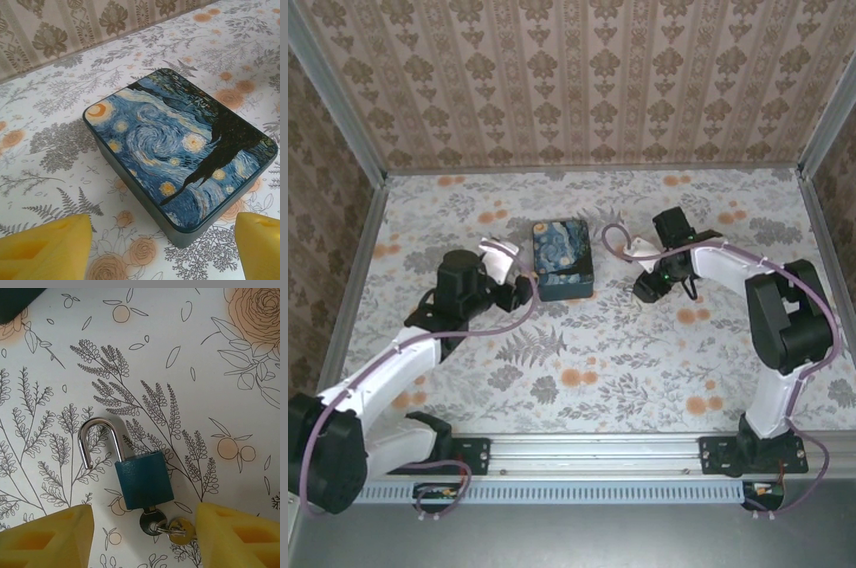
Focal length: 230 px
Do you think pixel [193, 79] or the rectangular starry-night-print box at [174, 146] is closer to the camera?
The rectangular starry-night-print box at [174, 146]

Say which is nearer to the lens: pixel [230, 83] or pixel [165, 260].
Pixel [165, 260]

Depth comparison between pixel [244, 222] and pixel [94, 86]: which is farther?
Pixel [94, 86]

Roughly how far is pixel [94, 86] from the rectangular starry-night-print box at [174, 146] in the actual scene?
0.236 meters

If you measured straight from pixel [165, 260] to pixel [193, 79] with a ruler, what would you get?
0.288 meters

Which one is closer up, pixel [189, 64] or pixel [112, 119]?
Pixel [112, 119]

